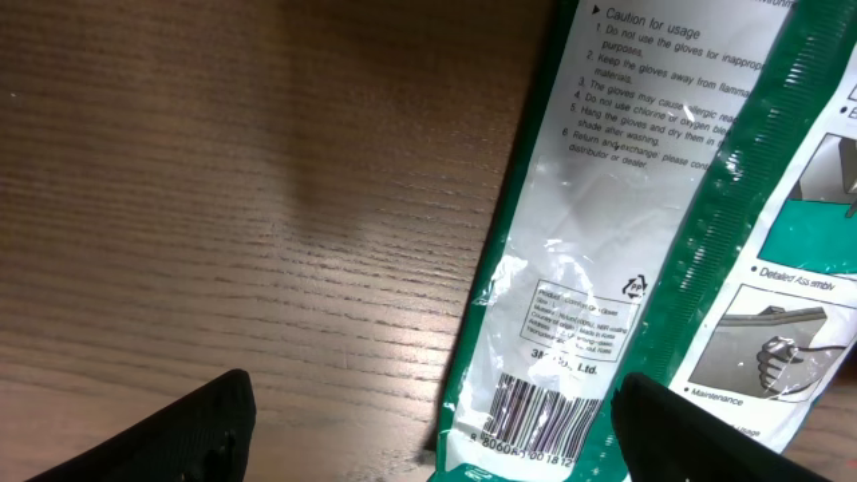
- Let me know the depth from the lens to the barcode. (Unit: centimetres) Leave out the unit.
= 15.2
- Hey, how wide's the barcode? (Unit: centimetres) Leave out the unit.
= 3.4
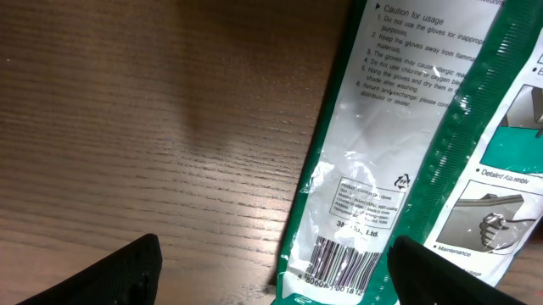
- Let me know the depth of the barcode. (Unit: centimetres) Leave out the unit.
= 15.2
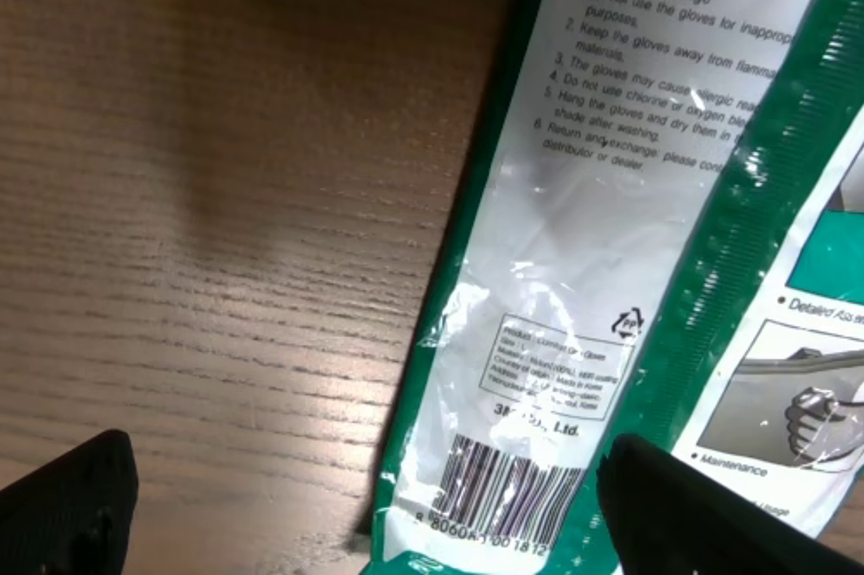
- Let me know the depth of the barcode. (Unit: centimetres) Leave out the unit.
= 15.2
